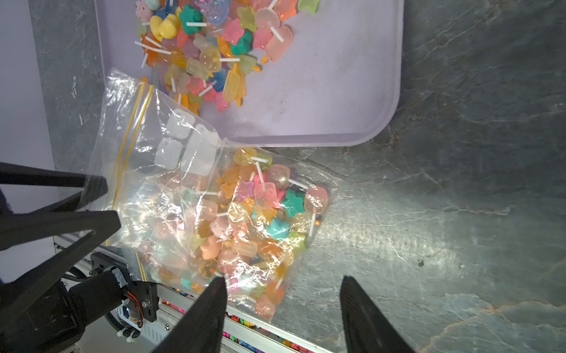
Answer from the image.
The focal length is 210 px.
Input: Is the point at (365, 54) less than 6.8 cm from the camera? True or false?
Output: false
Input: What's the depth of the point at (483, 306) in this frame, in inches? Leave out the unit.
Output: 6.0
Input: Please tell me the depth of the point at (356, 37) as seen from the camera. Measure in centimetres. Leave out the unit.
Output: 16.3
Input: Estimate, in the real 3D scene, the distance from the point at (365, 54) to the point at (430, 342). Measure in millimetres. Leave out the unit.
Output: 218
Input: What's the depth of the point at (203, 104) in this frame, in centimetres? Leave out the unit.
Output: 23.7
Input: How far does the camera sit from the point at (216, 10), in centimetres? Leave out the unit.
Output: 18.7
